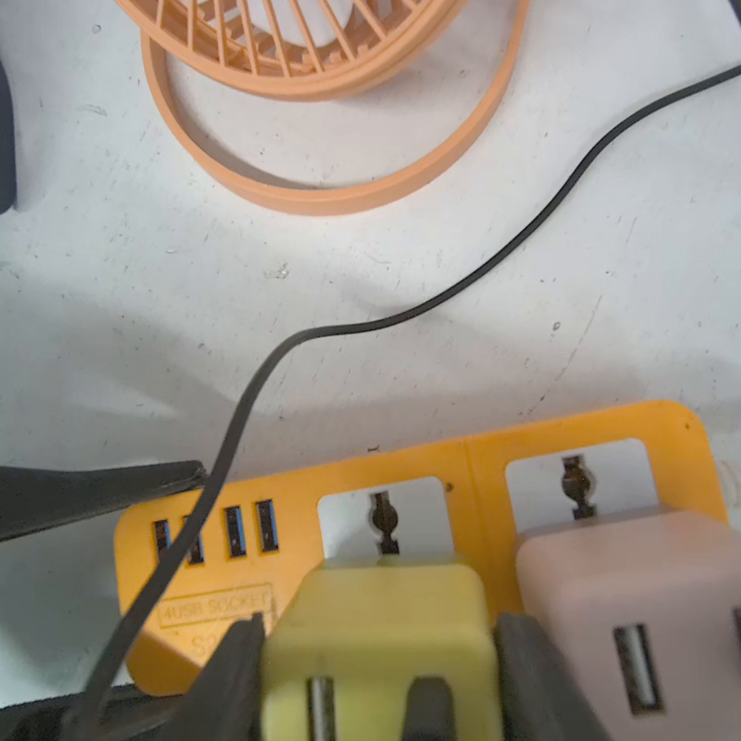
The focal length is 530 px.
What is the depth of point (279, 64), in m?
0.147
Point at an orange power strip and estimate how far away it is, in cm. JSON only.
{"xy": [260, 538], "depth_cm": 14.8}
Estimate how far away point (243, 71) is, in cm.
15.1
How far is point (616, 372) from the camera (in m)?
0.168
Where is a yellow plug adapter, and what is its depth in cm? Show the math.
Position in the image: (386, 626)
Edges: (261, 671), (497, 671)
Size in pixels = 497 - 261 = 236 px
Actual size ≈ 3.5 cm
Depth = focal length × actual size / size in pixels = 530 × 3.5 / 236 = 7.9 cm
